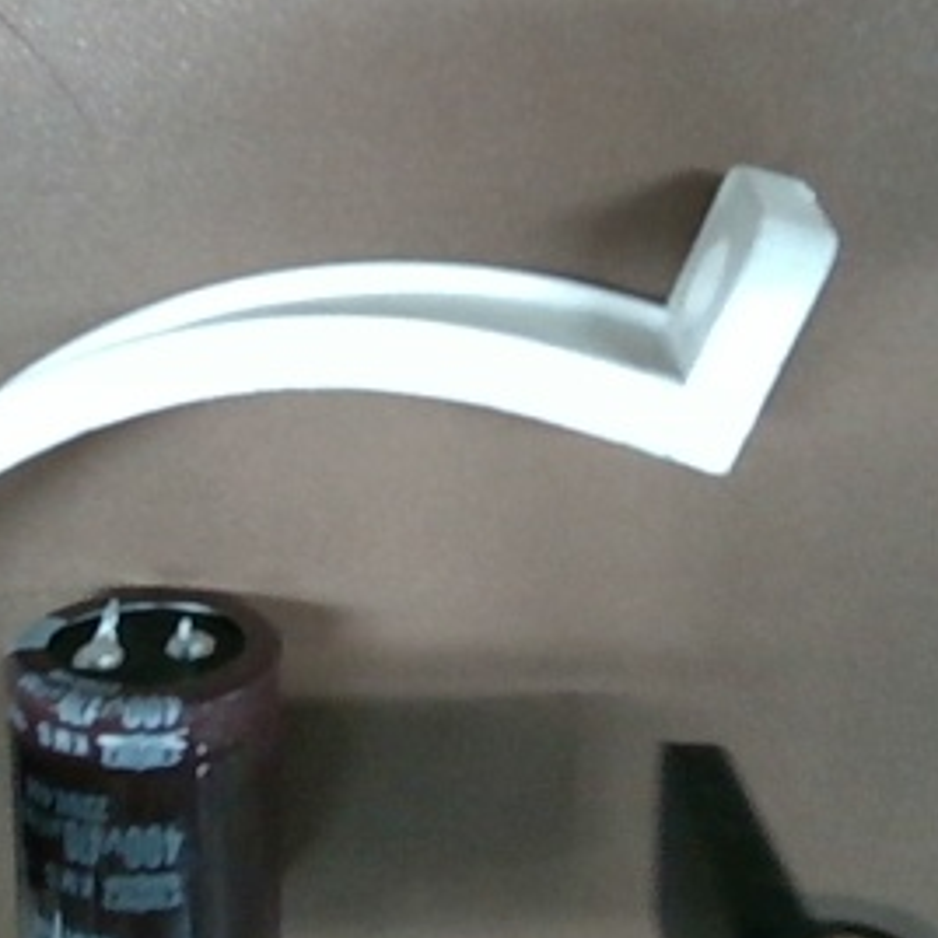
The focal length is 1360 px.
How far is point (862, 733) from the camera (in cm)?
16.0
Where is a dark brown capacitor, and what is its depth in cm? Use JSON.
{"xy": [138, 831], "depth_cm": 13.4}
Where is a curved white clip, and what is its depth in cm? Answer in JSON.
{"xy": [278, 358], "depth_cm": 13.1}
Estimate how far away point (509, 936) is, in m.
0.170
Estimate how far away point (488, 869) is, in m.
0.168
